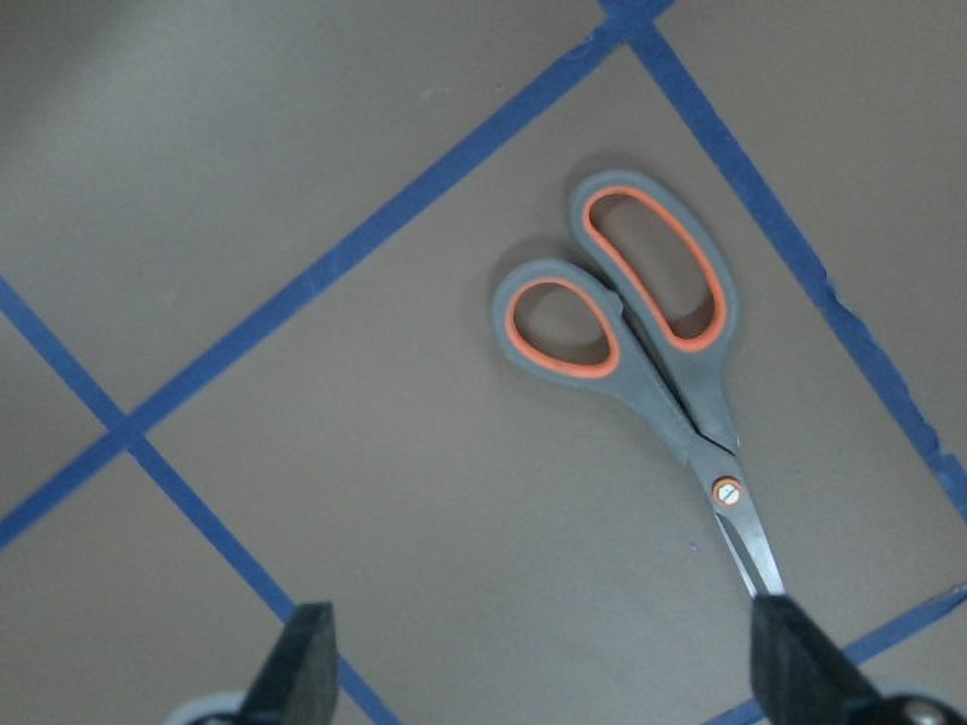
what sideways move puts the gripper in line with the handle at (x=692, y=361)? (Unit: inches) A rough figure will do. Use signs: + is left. -2
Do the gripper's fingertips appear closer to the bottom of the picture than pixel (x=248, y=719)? no
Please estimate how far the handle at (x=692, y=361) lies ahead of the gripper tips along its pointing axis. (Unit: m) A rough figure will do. 0.08
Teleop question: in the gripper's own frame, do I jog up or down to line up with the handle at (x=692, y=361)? up
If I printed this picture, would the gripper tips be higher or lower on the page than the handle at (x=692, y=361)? lower
